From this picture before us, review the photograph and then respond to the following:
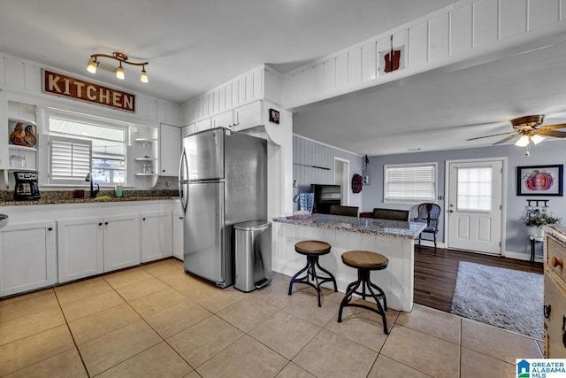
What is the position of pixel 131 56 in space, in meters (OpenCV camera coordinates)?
(-1.63, -1.43, 2.40)

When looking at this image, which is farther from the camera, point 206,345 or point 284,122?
point 284,122

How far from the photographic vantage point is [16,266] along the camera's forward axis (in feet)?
7.60

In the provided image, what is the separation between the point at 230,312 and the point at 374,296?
4.25 feet

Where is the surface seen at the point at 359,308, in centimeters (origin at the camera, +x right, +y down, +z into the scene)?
(74, 115, 216)

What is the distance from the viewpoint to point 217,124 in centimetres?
321

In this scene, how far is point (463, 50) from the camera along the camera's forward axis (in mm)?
1613

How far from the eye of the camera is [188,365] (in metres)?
1.47

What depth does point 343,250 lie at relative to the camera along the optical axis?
2469 millimetres

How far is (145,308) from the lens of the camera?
2146 mm

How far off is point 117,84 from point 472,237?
7356 mm

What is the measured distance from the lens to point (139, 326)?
6.15ft

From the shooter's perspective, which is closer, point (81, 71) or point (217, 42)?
point (217, 42)

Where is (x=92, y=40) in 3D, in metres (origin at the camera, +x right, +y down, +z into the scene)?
(-1.83, -1.43, 2.15)

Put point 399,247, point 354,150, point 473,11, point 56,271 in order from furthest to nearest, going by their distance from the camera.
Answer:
1. point 354,150
2. point 56,271
3. point 399,247
4. point 473,11

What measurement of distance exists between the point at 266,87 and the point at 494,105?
2.94 metres

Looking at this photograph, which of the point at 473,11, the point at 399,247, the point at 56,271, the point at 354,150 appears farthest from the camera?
the point at 354,150

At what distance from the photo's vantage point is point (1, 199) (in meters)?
2.46

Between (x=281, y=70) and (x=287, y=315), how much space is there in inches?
105

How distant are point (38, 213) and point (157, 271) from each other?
1.43m

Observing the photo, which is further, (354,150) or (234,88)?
(354,150)

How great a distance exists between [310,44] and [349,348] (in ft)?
8.59

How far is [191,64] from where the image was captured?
8.45 ft
